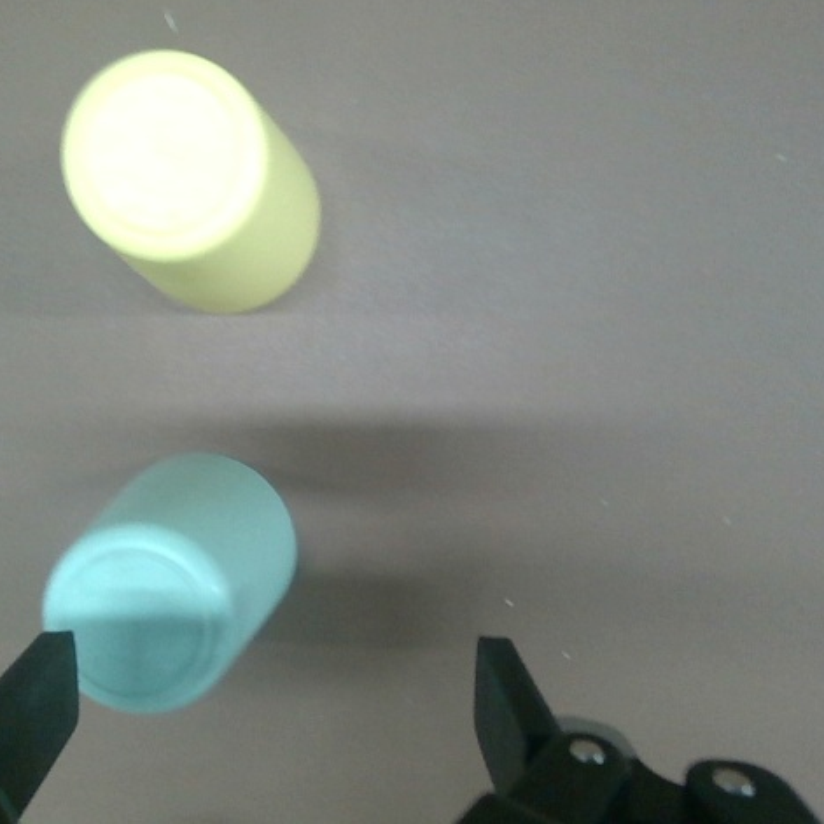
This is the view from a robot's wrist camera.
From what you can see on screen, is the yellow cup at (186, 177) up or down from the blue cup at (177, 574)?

up

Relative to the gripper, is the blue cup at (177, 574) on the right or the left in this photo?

left

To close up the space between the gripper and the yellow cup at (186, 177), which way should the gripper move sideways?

left

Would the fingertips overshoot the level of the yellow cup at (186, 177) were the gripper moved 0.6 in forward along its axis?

Nope.

